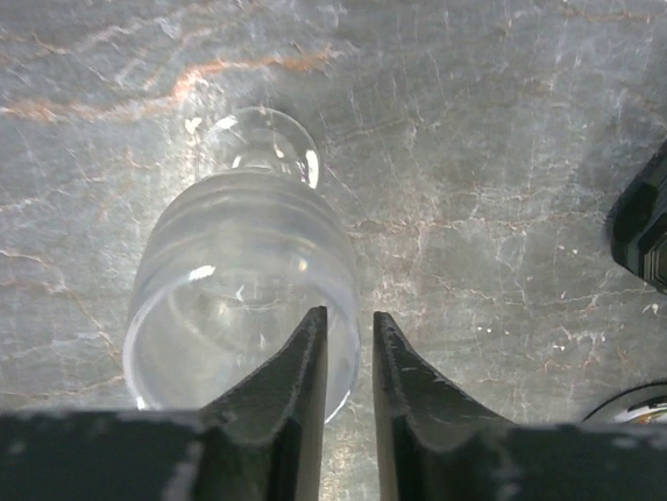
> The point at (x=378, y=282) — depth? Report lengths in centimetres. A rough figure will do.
approx. 32 centimeters
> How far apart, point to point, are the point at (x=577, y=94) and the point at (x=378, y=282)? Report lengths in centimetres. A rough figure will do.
approx. 16 centimeters
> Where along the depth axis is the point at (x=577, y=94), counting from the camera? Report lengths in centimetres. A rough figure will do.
approx. 29 centimeters
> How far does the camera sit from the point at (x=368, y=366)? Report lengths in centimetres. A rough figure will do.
approx. 34 centimeters
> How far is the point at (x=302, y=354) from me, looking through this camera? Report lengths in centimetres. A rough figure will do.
approx. 11 centimeters
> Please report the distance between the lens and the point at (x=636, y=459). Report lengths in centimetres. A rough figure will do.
approx. 3 centimeters
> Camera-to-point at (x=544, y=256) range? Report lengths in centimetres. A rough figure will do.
approx. 32 centimeters
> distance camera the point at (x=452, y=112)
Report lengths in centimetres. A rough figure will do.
approx. 28 centimeters
